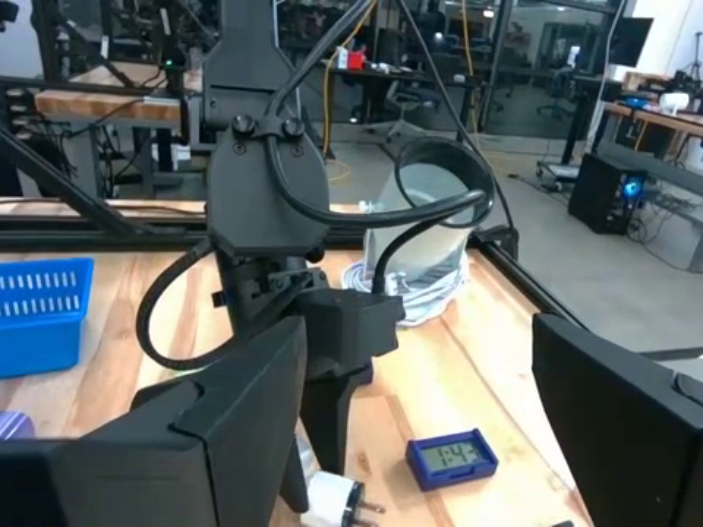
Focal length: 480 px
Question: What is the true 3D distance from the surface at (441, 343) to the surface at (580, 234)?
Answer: 10.4 feet.

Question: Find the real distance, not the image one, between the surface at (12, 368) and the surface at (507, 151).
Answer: 16.8 feet.

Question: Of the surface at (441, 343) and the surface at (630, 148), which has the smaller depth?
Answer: The surface at (441, 343).

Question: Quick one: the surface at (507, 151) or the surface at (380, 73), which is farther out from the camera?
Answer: The surface at (507, 151).

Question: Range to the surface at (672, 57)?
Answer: 11.3 feet.

